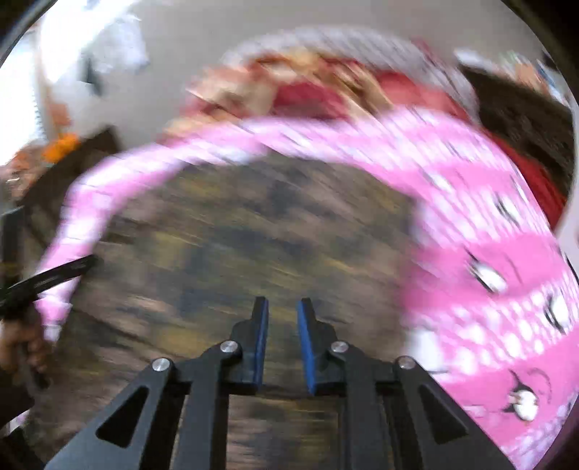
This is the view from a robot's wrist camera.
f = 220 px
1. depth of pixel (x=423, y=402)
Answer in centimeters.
4.8 centimeters
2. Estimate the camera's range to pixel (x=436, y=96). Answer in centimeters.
49.9 centimeters
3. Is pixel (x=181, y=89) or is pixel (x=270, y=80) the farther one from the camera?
pixel (x=181, y=89)
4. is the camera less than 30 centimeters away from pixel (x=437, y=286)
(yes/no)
yes
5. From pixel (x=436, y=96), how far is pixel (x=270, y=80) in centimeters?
59.2 centimeters
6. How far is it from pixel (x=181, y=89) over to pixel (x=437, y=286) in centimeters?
151.5 centimeters
